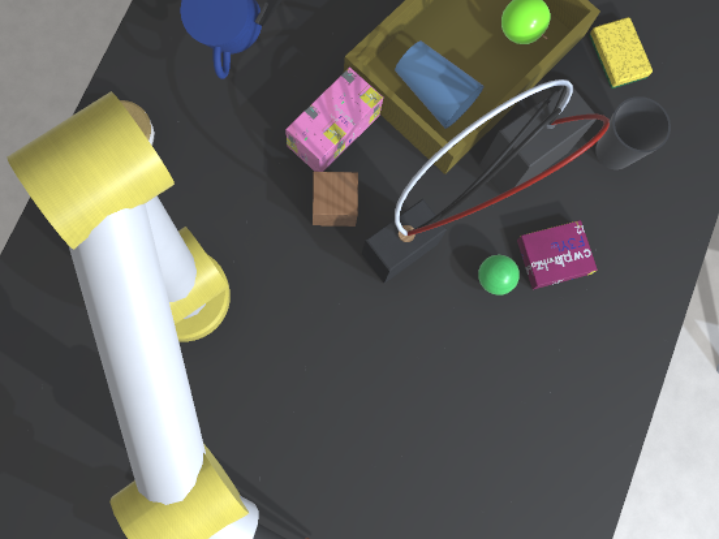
camera depth of the box @ [556, 254]	4.0 feet
measured depth of the sponge @ [620, 52]	4.2 feet
nearer the camera, the spot at [110, 283] or the block @ [335, 198]	the spot at [110, 283]
